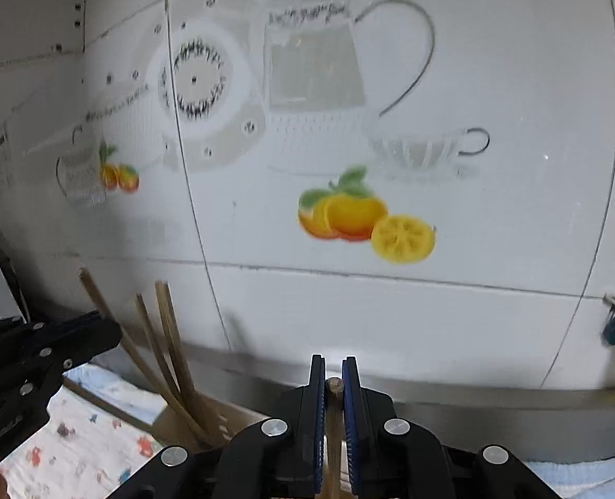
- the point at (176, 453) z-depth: 6.5 cm.
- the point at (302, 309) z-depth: 27.9 cm.
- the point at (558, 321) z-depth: 20.0 cm.
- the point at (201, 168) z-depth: 24.8 cm.
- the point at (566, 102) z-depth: 13.9 cm.
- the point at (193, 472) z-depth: 6.2 cm.
